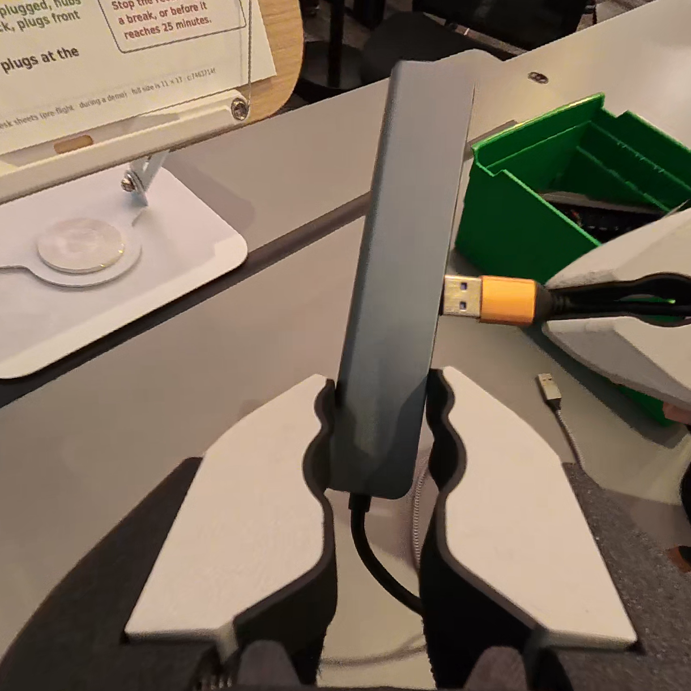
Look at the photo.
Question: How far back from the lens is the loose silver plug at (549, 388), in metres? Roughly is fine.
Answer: approximately 0.37 metres

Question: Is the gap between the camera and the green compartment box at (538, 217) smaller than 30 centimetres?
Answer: no

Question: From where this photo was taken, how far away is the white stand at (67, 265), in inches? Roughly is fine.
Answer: approximately 15 inches

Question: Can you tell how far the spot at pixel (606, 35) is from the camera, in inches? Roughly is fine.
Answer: approximately 38 inches

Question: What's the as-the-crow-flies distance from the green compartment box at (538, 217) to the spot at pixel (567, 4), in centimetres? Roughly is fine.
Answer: approximately 132 centimetres

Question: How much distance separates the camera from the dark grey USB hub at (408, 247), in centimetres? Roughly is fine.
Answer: approximately 14 centimetres

